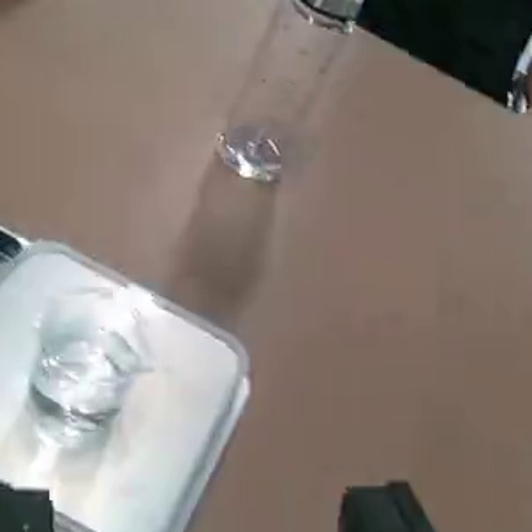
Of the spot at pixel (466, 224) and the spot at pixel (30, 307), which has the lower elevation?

The spot at pixel (466, 224)

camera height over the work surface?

33.2 centimeters

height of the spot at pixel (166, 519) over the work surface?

2.7 centimeters

